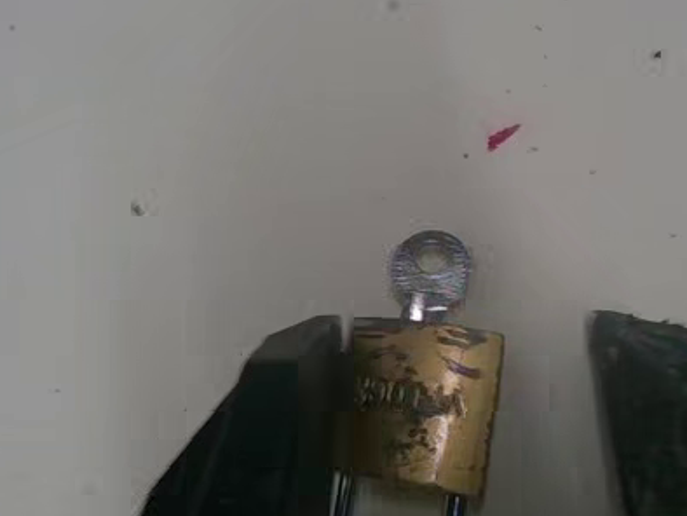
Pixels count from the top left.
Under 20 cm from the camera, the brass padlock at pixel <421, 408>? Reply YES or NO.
YES
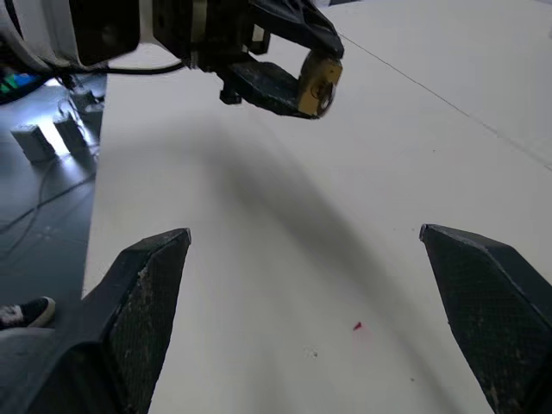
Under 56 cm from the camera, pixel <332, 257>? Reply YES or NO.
YES
